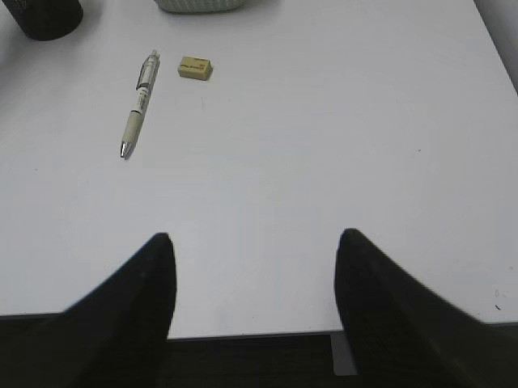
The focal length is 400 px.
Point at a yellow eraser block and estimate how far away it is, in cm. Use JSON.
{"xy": [193, 68], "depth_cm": 42.9}
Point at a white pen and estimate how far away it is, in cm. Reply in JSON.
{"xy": [150, 66], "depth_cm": 44.6}
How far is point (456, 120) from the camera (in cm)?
38.3
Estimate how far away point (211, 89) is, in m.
0.426
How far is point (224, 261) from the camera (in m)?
0.330
